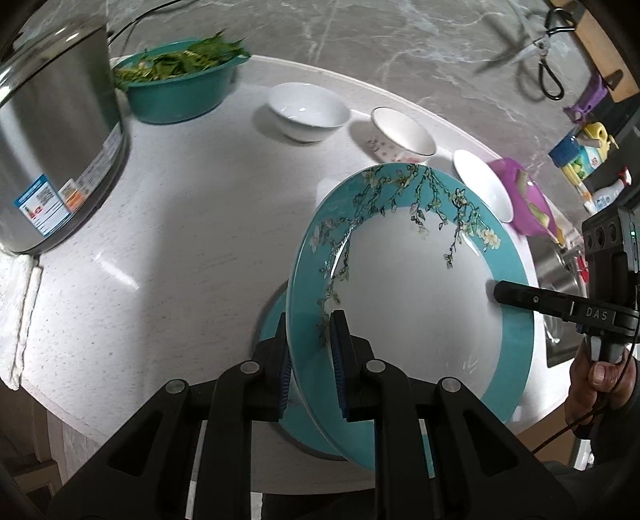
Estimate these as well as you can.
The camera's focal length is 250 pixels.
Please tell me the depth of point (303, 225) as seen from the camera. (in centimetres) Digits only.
24.7

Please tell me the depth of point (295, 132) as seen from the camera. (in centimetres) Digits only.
27.9

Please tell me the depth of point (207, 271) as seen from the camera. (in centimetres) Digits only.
20.0

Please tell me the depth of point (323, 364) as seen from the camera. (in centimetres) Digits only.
10.8

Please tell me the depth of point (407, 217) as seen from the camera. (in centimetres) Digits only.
16.8

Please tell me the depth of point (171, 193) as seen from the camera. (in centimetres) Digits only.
21.9

